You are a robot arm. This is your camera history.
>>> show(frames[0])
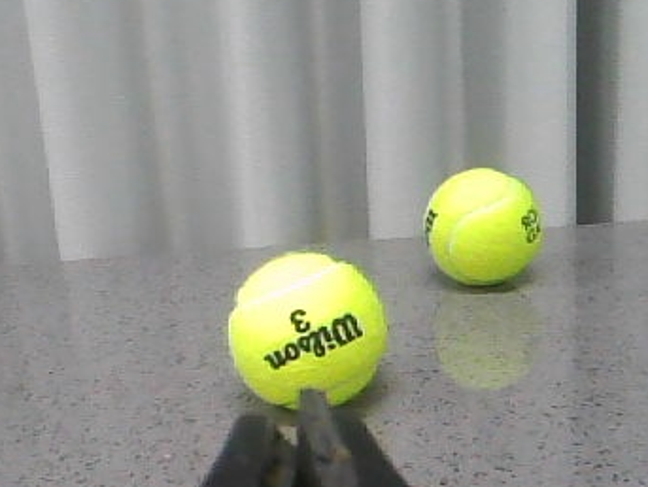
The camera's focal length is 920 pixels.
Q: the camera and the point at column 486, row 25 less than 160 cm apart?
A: Yes
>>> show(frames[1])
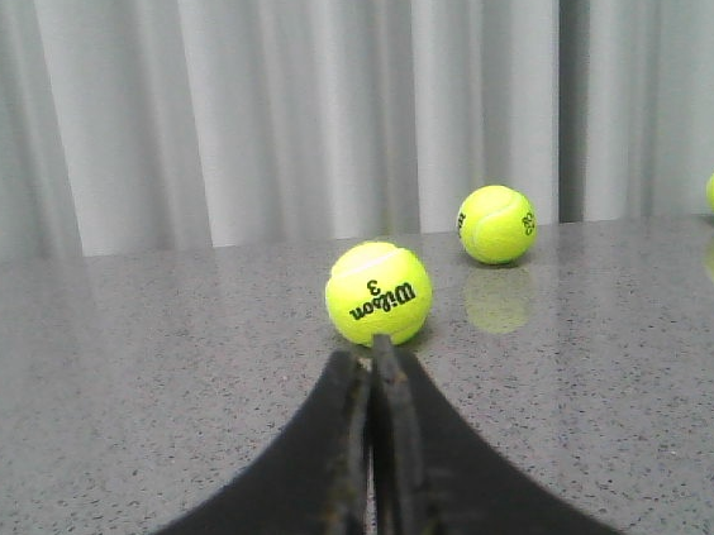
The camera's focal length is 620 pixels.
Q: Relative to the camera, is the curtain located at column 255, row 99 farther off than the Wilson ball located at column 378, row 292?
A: Yes
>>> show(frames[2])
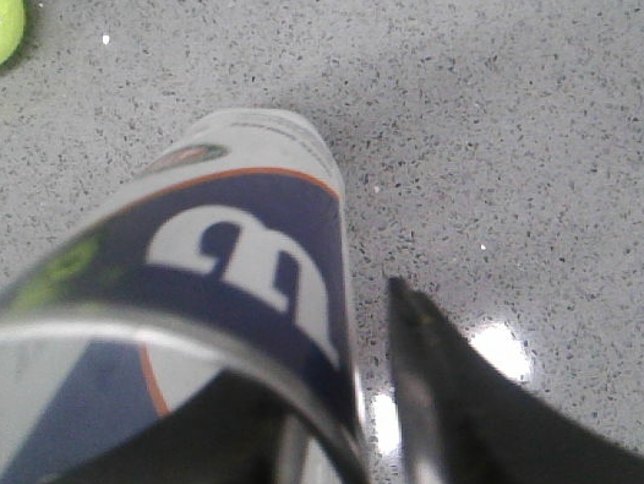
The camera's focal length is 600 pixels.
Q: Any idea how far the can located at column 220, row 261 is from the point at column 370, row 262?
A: 18.2 cm
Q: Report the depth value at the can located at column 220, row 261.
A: 10.7 cm
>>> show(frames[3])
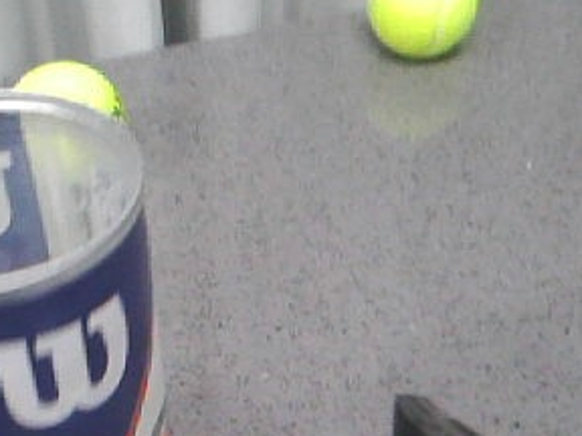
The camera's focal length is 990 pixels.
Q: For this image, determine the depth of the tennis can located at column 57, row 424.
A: 23.2 cm
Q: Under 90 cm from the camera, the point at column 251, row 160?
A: Yes
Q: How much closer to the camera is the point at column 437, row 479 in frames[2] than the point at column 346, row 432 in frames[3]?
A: 34.1 cm
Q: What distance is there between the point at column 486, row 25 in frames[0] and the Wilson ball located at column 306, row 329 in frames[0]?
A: 36.8 cm
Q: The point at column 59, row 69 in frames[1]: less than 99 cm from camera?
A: Yes
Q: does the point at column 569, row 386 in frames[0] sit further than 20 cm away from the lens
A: Yes
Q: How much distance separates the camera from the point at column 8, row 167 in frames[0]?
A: 68.7 cm
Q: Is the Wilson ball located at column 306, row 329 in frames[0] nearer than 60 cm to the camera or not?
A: Yes
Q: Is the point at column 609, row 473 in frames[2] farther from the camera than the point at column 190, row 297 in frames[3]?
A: No
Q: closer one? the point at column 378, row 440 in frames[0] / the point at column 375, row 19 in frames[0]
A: The point at column 378, row 440 in frames[0]
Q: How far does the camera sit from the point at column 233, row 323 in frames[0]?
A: 39.1 cm
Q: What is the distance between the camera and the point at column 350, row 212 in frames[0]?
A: 69.5 cm
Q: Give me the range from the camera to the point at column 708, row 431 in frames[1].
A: 28.6 cm
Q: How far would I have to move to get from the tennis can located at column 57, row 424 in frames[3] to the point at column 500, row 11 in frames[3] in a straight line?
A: 55.1 cm
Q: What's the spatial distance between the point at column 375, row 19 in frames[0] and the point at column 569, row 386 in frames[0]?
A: 32.6 cm
